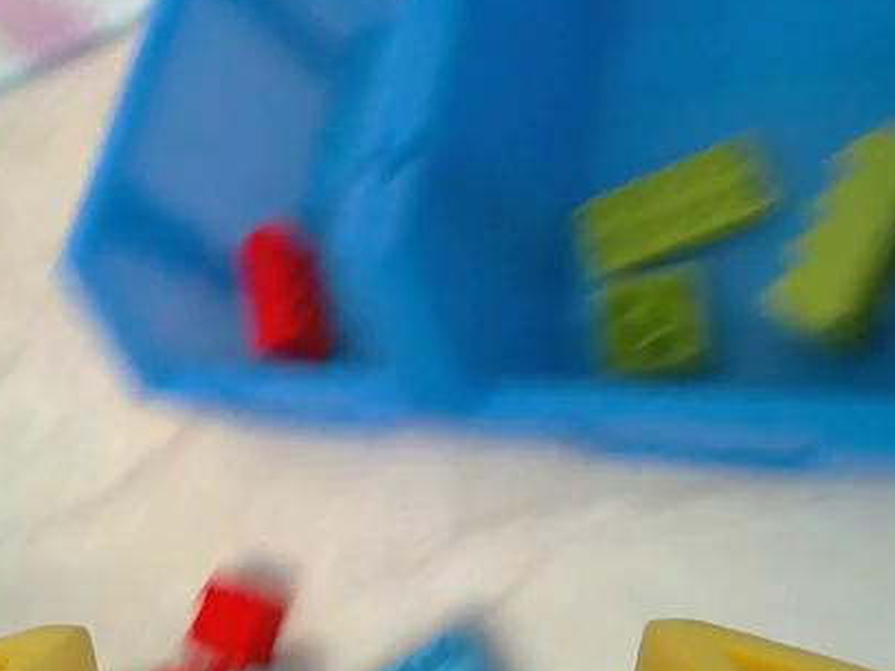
If the green brick at (704,196) and the red block at (236,625) traded places, would the green brick at (704,196) end up to the left or right of the red block at (236,625)? left
In a left-right flipped copy of this picture, which side would the red block at (236,625) be on relative to the green brick at (704,196), left or right? right
